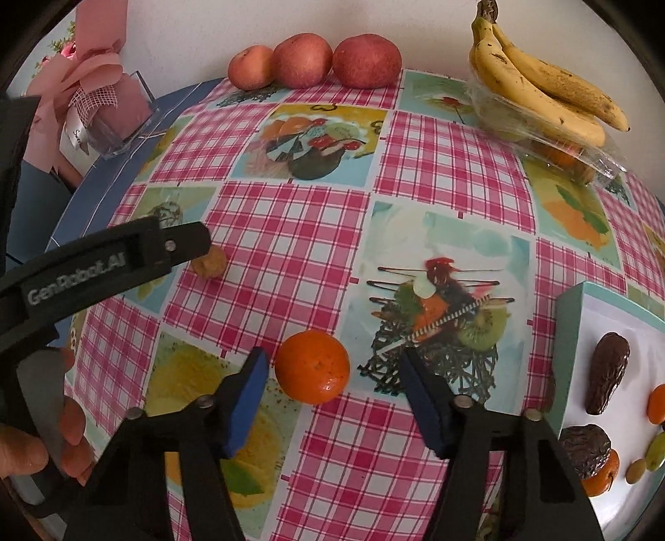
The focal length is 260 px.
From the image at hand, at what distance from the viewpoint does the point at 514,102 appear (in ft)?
0.40

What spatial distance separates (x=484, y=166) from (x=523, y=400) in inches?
6.81

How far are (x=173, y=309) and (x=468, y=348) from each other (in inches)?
7.71

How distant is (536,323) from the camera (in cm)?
12.3

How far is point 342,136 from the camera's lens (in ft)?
0.62

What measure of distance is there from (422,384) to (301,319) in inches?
3.21

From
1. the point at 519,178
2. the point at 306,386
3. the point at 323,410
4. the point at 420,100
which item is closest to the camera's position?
the point at 306,386

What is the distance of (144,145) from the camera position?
0.859 feet

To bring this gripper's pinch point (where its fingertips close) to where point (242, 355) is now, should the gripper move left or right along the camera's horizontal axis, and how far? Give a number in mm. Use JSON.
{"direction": "left", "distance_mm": 54}

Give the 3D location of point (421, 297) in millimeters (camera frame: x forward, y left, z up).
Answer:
(141, -52, -7)

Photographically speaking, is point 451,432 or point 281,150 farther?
point 281,150

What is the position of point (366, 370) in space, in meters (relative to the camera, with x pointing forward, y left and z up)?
(0.132, -0.019, -0.045)

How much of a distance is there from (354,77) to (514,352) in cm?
29.0

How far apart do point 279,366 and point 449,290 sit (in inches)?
4.06

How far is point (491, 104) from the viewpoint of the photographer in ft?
0.46

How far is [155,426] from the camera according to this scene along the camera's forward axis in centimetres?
5.9

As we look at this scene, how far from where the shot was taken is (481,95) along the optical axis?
0.14 meters

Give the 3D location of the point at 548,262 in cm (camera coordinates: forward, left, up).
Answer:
(13.0, -15.2, 1.6)

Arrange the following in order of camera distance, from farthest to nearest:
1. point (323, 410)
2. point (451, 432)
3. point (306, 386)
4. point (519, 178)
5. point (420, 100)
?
1. point (420, 100)
2. point (519, 178)
3. point (323, 410)
4. point (306, 386)
5. point (451, 432)

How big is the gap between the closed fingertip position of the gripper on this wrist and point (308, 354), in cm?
2.2

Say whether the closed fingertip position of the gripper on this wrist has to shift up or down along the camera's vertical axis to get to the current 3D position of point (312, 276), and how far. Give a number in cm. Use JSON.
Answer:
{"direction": "up", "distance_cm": 4.2}

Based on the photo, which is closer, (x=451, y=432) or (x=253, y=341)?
(x=451, y=432)

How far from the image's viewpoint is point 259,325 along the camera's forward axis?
148 mm

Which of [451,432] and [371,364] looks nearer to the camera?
[451,432]

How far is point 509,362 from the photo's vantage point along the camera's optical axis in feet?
0.39

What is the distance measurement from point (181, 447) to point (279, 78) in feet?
1.14

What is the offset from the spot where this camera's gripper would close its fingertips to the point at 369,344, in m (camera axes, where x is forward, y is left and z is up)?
(0.007, -0.020, 0.004)
